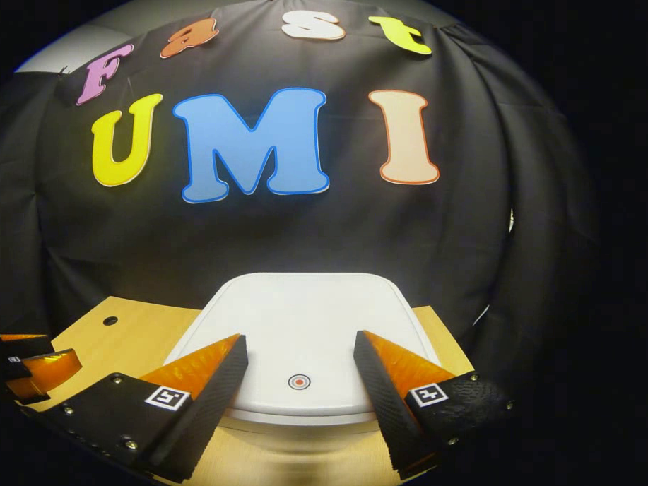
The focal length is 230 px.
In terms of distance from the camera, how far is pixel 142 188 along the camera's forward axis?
0.415 m

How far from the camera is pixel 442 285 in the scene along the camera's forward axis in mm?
630

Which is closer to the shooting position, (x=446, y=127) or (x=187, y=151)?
(x=187, y=151)

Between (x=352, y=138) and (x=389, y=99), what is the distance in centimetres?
18.0

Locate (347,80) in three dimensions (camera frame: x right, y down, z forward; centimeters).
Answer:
(7.1, -46.3, 42.4)

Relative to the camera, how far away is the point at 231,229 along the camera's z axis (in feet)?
1.603

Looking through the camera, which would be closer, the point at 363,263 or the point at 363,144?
the point at 363,144

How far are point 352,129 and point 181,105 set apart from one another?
0.424 metres

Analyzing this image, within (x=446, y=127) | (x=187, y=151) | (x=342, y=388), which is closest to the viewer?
(x=342, y=388)

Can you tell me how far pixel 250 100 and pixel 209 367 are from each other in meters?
0.554

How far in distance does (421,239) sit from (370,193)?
207 mm

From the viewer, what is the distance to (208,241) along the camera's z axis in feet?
1.602

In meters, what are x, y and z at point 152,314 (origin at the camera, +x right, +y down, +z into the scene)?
(-0.484, 0.234, 0.478)

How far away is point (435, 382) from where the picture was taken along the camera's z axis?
0.266ft

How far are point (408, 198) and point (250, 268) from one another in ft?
1.450

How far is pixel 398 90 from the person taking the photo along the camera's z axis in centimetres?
44.7

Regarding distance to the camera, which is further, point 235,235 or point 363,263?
point 363,263

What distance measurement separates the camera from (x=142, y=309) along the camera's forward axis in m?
0.489

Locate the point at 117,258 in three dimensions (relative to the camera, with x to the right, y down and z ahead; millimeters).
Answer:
(-603, 50, 455)

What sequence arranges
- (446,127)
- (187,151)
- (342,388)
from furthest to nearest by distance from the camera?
(446,127)
(187,151)
(342,388)

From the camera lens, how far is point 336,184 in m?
0.499

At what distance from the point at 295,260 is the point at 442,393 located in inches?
19.17

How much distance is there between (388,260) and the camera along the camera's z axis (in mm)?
583
